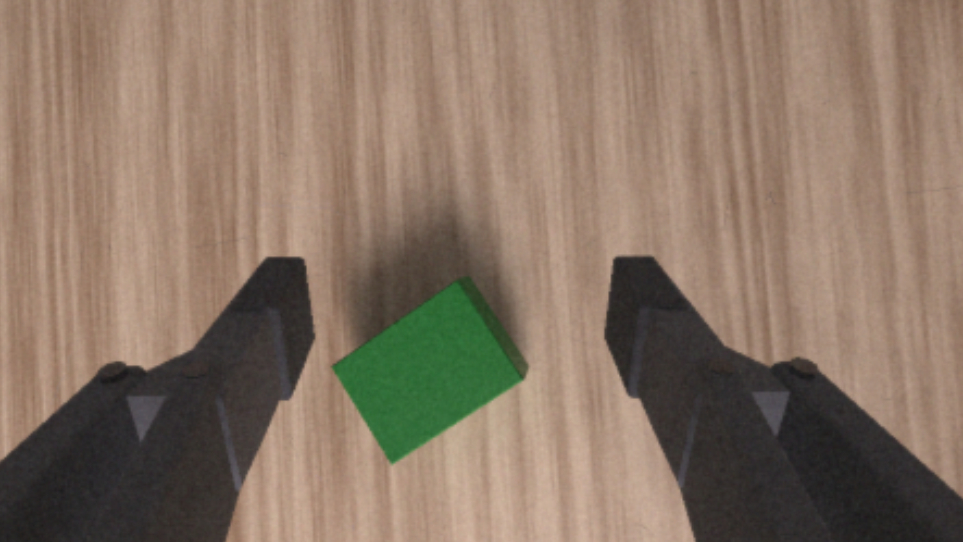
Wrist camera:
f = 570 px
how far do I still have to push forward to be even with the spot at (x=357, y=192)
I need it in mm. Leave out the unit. 123
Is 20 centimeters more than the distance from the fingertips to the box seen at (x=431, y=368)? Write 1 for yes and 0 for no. 1
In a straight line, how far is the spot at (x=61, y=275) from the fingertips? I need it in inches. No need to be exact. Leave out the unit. 10
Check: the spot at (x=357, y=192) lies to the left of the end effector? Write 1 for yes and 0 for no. 1
